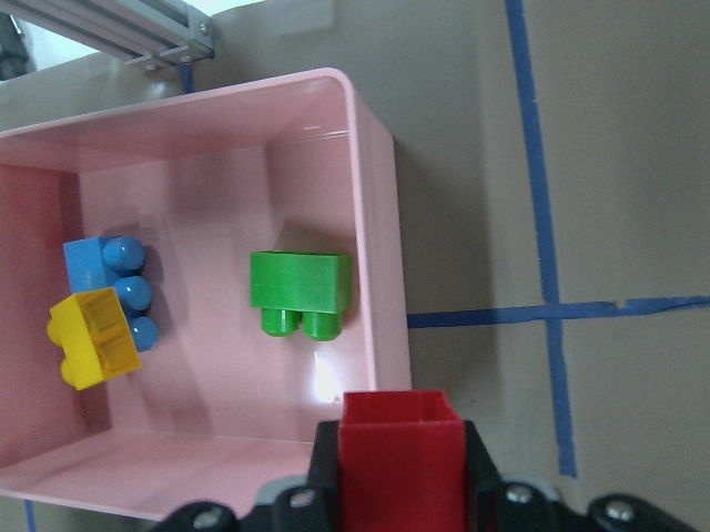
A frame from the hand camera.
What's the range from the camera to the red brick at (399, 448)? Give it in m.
Roughly 0.13 metres.

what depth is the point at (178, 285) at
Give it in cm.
The camera is 41 centimetres from the point at (178, 285).

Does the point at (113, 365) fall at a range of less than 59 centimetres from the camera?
yes

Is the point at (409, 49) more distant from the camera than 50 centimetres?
no

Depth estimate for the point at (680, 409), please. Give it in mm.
Approximately 300 millimetres.

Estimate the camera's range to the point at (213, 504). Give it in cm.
It's 11 centimetres away.

